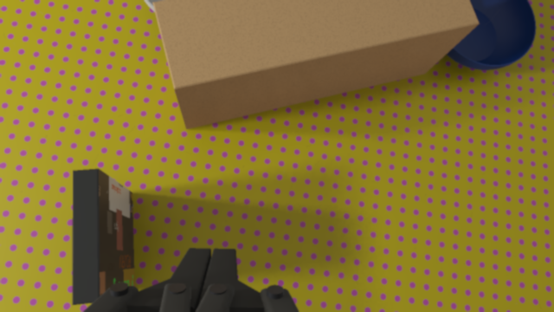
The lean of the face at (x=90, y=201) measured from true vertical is 90 degrees.
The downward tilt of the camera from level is 75 degrees.
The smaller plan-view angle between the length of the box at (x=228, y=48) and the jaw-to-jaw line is 17 degrees.
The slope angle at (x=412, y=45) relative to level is 90 degrees.
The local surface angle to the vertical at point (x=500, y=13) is 45 degrees.
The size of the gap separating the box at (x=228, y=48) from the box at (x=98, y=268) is 6 cm.
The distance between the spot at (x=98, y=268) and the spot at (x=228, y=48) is 15 cm.
